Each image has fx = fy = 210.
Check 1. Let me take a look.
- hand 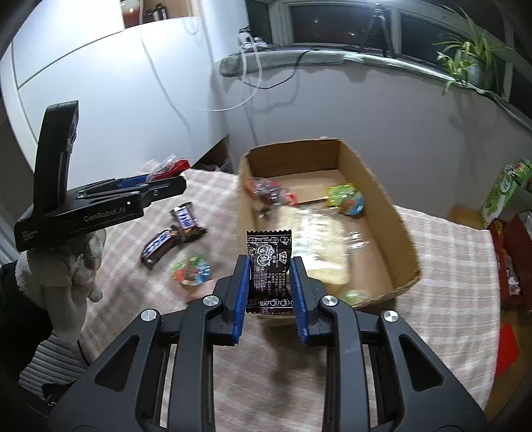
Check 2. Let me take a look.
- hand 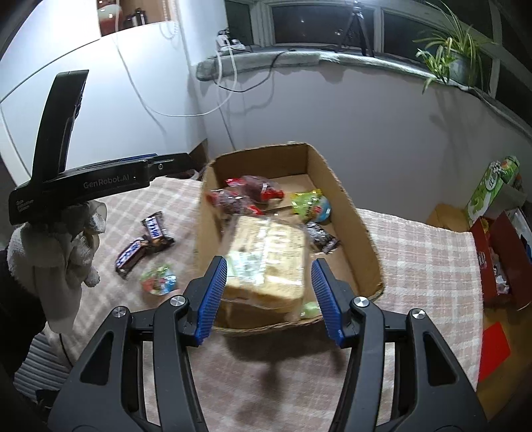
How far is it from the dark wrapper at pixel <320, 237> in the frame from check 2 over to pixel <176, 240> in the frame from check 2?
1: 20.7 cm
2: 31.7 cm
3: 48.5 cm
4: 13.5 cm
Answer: 1
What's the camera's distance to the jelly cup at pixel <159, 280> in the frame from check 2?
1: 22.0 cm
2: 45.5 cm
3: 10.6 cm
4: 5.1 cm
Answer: 1
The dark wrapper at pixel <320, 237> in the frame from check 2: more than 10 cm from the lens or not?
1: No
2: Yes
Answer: 2
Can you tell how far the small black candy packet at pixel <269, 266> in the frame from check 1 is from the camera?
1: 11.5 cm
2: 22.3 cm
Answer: 1
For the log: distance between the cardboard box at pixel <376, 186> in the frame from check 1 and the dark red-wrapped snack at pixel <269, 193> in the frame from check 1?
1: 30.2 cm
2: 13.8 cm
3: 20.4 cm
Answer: 2
